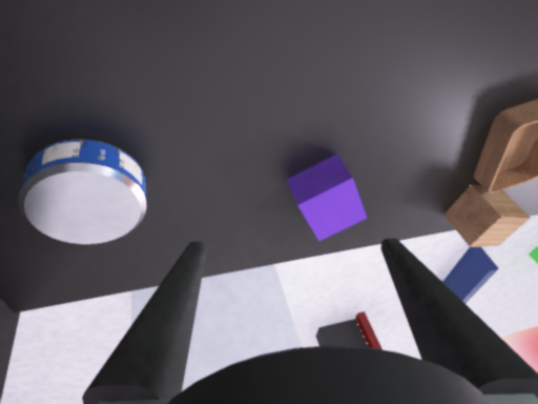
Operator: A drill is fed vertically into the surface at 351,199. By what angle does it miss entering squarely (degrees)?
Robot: approx. 0°
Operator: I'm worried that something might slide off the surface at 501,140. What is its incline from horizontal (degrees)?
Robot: approx. 90°
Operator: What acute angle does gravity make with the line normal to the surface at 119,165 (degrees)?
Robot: approx. 89°
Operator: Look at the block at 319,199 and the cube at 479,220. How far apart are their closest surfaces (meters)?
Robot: approx. 0.162 m
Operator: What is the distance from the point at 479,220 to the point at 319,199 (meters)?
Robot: approx. 0.230 m
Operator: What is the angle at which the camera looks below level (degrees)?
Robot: approx. 41°
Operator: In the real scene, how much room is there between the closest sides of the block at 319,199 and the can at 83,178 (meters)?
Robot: approx. 0.130 m
